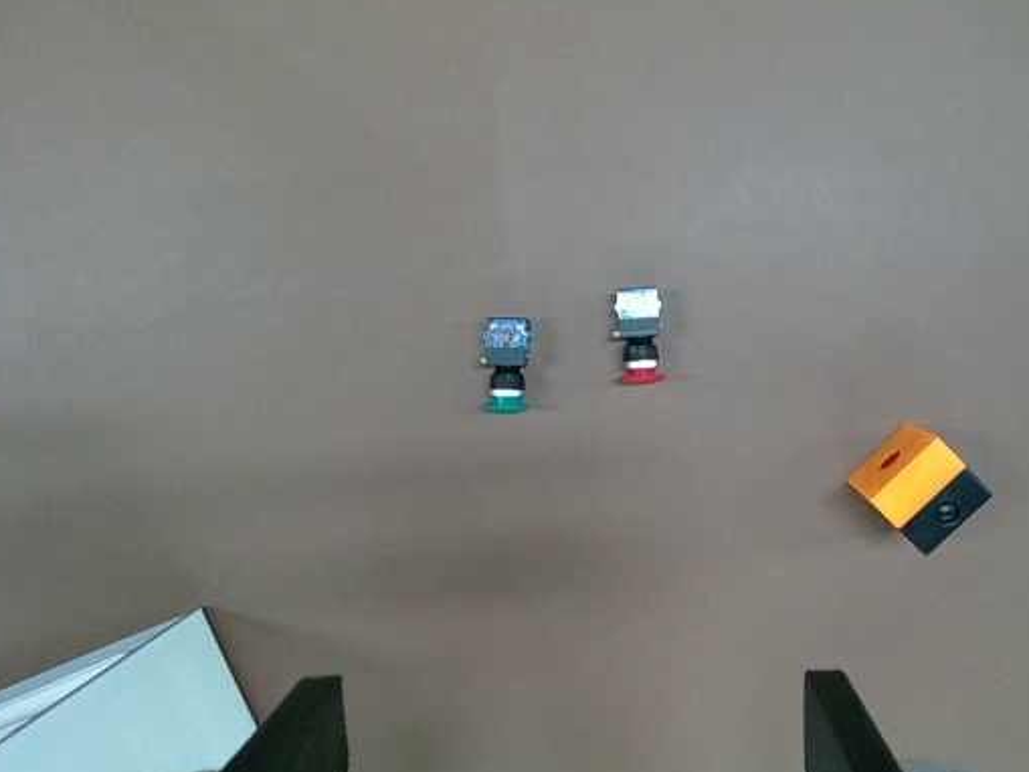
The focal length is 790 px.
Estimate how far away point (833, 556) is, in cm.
69.0
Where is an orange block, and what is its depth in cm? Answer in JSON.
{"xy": [912, 467], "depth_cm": 60.2}
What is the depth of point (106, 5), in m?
0.644
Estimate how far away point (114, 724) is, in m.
0.558
